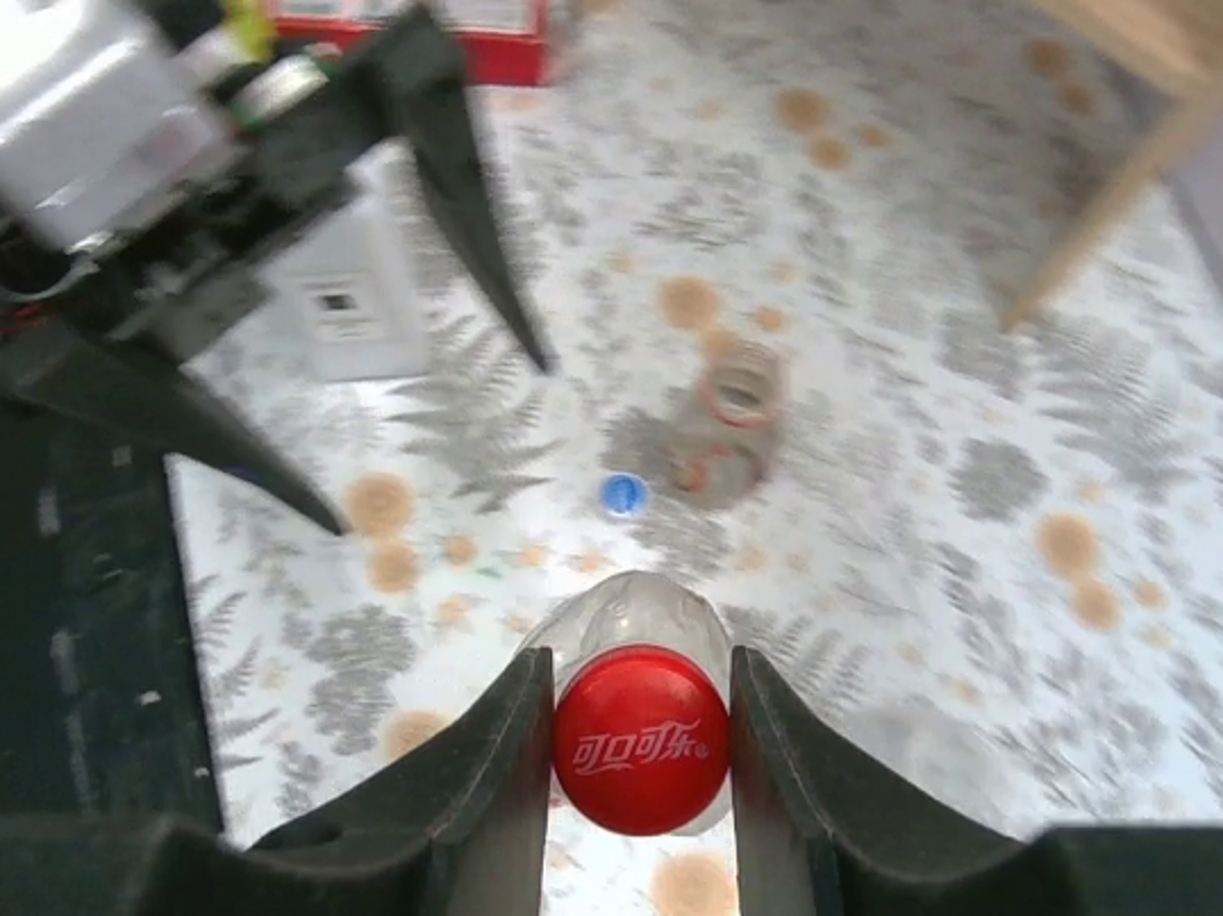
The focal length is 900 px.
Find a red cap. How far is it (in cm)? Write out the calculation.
Position in the image: (639, 751)
Opposite edges: (642, 646), (642, 835)
Size in the image = 835 − 646 = 189 px
Actual size ≈ 3.0 cm
Distance = focal length × actual size ÷ size in the image = 900 × 3.0 ÷ 189 = 14.3 cm
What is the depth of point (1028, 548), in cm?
55.9
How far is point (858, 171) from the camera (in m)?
0.629
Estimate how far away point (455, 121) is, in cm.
24.2
